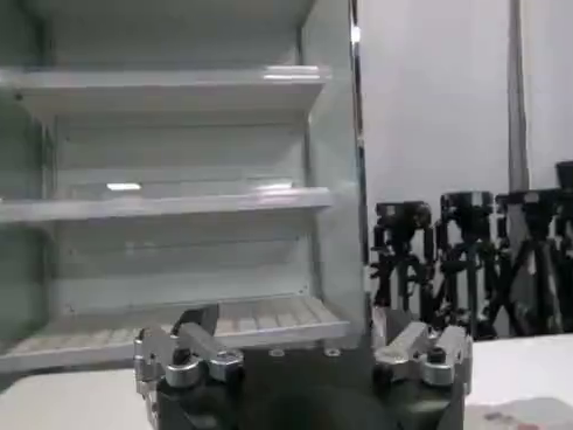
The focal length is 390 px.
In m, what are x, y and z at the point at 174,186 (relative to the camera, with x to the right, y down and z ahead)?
(-0.406, -0.103, 1.383)

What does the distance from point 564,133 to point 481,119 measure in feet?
1.514

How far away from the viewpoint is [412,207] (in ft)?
3.831

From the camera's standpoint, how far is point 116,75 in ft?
3.442

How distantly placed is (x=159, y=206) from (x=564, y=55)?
2.095 metres

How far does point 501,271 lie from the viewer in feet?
4.682

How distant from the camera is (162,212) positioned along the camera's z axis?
0.994 m

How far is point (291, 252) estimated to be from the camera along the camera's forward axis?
1.420 m

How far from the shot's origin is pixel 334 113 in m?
1.135

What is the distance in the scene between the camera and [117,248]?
130.7cm

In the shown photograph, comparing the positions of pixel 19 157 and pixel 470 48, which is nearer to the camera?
pixel 19 157

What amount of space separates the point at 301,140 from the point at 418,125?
0.635 m

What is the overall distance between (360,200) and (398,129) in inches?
36.14

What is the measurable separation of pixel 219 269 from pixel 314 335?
0.477 metres

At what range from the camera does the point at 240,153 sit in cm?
143.8

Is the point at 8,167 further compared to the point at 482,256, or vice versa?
the point at 482,256

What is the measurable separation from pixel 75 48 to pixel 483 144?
1.772m

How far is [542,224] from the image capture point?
4.475 ft

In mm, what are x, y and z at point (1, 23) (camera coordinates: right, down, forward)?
(-805, -539, 1060)

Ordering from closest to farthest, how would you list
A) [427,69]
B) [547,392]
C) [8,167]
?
[547,392], [8,167], [427,69]

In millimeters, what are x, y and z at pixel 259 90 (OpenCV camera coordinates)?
(-83, -377, 1171)

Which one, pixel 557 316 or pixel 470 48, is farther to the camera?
pixel 470 48

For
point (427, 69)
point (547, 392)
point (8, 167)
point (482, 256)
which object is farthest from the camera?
point (427, 69)
